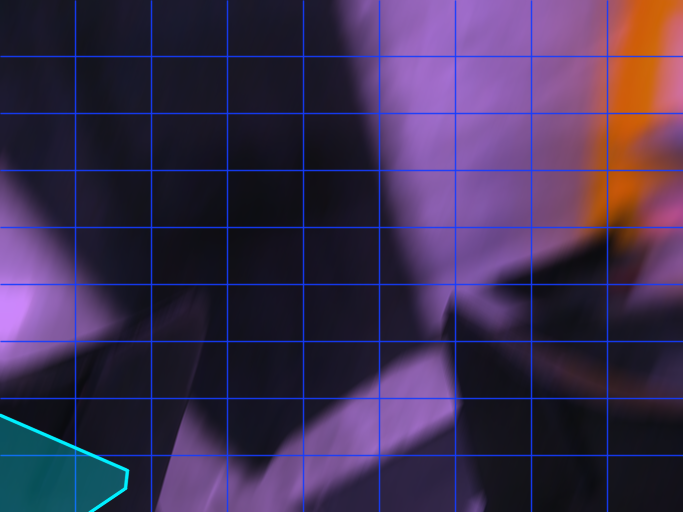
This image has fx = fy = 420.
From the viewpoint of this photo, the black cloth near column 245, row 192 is 0.24 metres away.
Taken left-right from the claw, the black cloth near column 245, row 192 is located 0.05 metres to the left.
